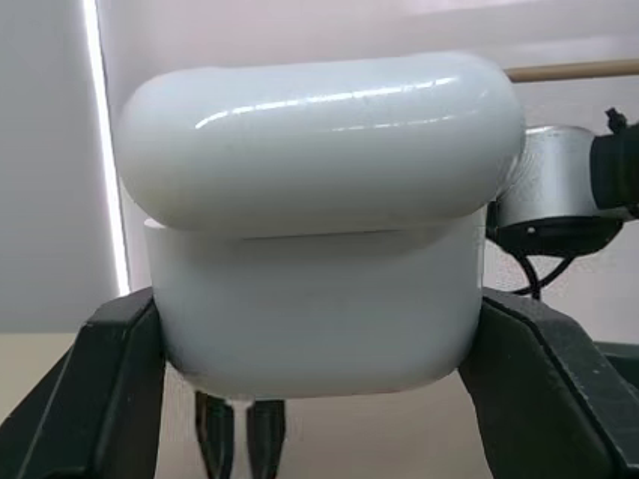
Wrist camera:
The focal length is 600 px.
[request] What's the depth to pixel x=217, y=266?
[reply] about 0.083 meters
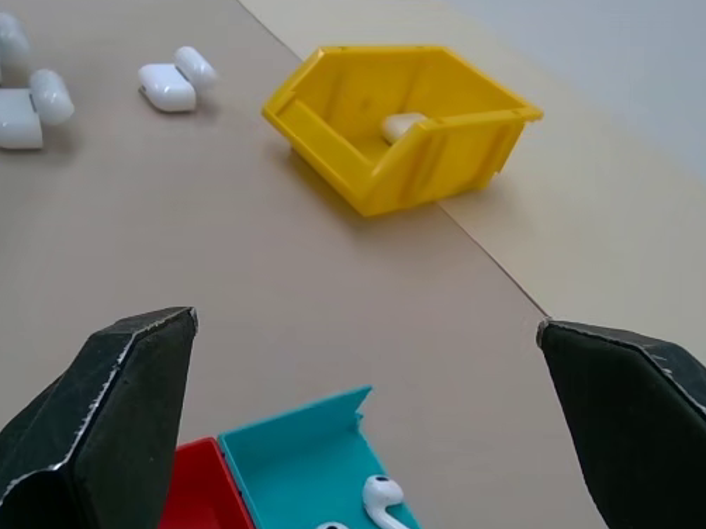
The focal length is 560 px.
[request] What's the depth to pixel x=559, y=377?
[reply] about 0.094 meters
